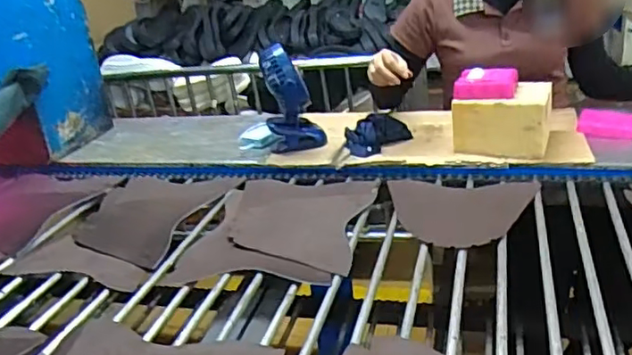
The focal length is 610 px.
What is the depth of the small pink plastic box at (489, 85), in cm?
117.5
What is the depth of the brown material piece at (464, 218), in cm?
103.0
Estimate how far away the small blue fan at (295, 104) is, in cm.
126.7
